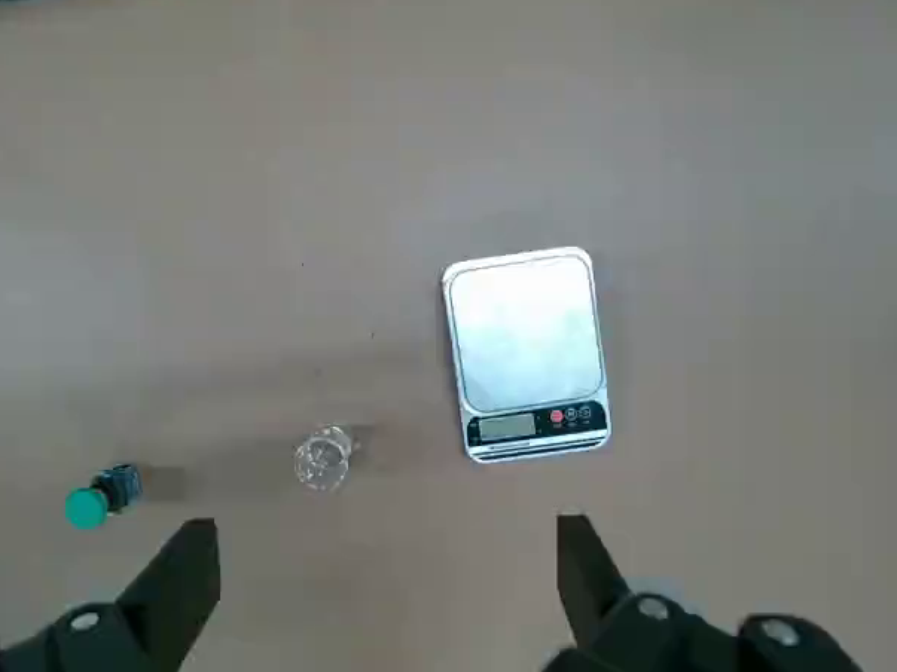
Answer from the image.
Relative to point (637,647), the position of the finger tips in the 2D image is higher.
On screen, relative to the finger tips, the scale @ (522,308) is higher.
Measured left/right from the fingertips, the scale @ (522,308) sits 10.2 centimetres right.
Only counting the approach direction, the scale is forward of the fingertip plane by 40.8 centimetres.
